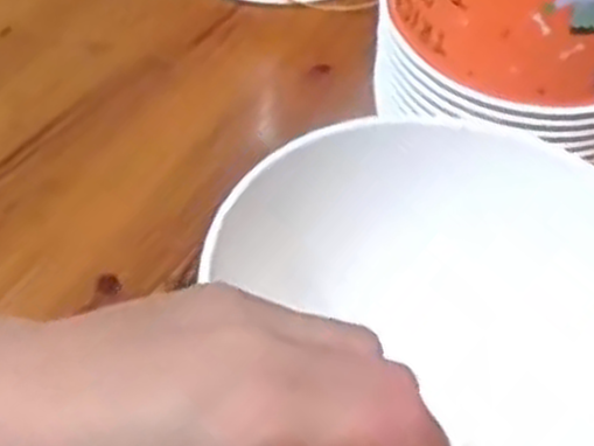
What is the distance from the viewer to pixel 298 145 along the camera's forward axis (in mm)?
367

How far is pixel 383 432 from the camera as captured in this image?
0.256 metres

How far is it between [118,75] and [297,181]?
27.5 centimetres

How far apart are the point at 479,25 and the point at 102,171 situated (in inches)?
9.34

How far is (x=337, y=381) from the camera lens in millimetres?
260

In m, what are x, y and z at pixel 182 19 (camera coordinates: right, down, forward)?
(-0.079, -0.141, 0.626)

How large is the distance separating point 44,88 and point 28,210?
102 millimetres

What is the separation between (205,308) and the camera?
271 mm

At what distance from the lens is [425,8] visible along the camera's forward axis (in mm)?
466

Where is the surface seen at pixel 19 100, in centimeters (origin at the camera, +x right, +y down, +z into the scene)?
(-17.7, -7.8, 57.8)

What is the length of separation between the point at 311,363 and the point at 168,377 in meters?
0.040

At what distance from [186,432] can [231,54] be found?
392 millimetres

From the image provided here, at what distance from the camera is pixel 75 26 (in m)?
0.630

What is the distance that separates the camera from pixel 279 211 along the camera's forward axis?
0.358 meters

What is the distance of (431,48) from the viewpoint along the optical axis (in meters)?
0.476

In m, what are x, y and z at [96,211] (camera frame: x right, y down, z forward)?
(-0.116, -0.007, 0.531)

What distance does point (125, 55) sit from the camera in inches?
23.93

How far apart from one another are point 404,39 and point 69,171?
0.691 ft
